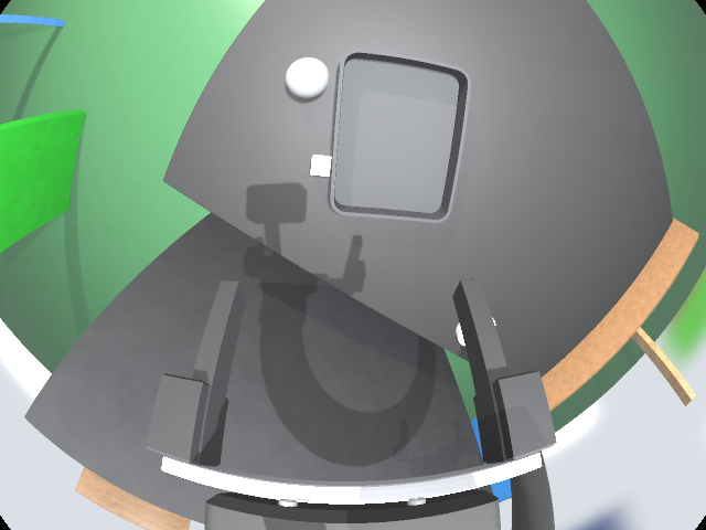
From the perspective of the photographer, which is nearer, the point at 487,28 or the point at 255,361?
the point at 487,28

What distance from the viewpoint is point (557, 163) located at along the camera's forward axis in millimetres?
365

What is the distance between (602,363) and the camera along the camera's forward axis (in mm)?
512

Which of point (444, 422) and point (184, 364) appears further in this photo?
point (444, 422)

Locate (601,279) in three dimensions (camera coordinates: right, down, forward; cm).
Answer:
(66.3, 4.0, 50.0)

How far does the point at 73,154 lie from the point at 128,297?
1.229m

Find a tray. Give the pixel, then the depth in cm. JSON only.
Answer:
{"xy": [397, 136], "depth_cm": 35.0}

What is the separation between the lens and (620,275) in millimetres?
498

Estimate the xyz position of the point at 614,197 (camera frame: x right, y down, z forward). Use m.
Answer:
(0.595, -0.154, 0.390)

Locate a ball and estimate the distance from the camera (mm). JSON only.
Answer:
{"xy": [307, 77], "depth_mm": 263}

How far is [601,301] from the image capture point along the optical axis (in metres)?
0.540

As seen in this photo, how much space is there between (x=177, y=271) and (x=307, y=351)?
0.387 metres

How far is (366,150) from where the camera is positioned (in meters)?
0.360

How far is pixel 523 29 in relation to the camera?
0.252 meters

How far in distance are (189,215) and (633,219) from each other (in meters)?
1.569

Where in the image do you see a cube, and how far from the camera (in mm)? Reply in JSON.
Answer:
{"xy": [321, 165], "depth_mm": 346}

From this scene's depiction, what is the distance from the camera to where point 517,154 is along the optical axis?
362mm

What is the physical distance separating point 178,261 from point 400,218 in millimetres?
555

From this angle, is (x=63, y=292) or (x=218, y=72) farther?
(x=63, y=292)

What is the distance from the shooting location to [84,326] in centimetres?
136.0
